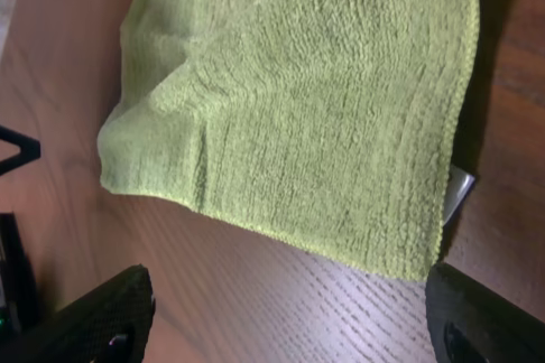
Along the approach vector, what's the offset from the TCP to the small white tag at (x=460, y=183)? Approximately 47 mm.
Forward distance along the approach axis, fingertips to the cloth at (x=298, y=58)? Approximately 113 mm.
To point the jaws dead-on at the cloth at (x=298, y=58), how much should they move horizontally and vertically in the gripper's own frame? 7 mm right and 42 mm up.
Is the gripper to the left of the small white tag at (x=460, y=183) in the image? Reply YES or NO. YES.
